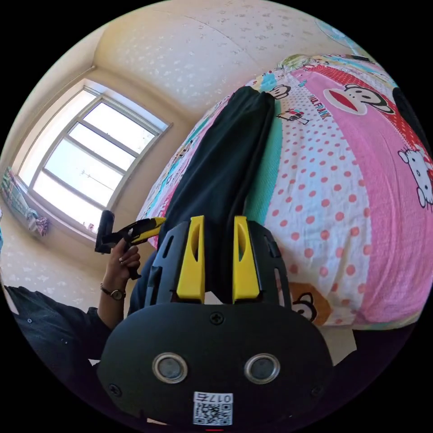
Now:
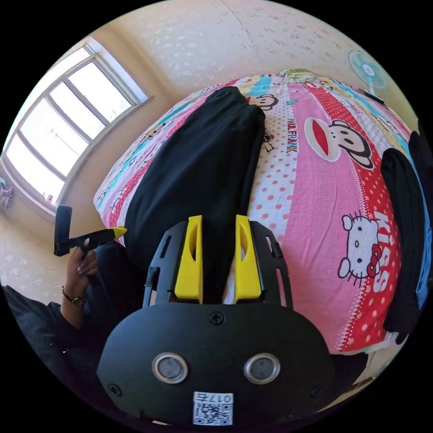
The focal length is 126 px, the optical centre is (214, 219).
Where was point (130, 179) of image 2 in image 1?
[170, 193]
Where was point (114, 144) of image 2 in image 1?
[147, 172]
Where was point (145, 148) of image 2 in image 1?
[179, 165]
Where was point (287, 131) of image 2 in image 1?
[312, 105]
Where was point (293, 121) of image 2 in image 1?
[313, 96]
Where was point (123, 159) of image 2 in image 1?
[160, 181]
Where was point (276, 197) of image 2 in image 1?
[336, 152]
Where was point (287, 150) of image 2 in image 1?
[323, 118]
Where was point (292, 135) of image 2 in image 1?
[319, 106]
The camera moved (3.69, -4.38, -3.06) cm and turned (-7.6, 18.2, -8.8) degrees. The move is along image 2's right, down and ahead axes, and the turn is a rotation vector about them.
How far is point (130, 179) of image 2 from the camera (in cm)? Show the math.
Match in image 1: (170, 193)
Lens distortion: too large to triangulate
Depth by eye ~ 41.8 cm
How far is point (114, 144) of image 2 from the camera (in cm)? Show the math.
Match in image 1: (147, 172)
Lens distortion: too large to triangulate
Depth by eye ~ 98.1 cm
